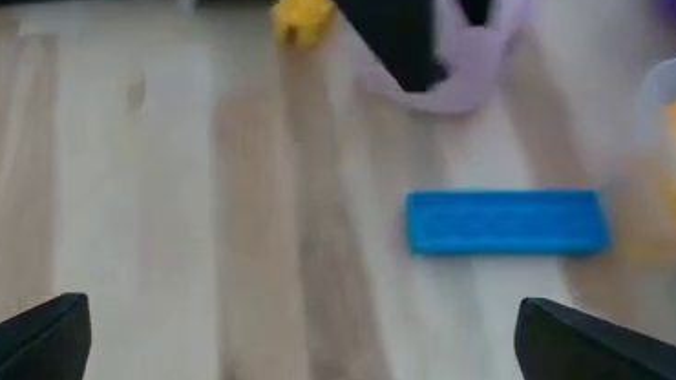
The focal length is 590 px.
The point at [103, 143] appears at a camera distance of 34 cm.
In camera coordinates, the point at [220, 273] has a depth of 30 cm.
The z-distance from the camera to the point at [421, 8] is 18 cm.
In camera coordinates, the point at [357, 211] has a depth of 33 cm.
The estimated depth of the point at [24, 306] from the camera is 29 cm.
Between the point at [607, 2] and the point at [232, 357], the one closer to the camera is the point at [232, 357].
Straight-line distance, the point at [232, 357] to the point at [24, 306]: 11 cm.
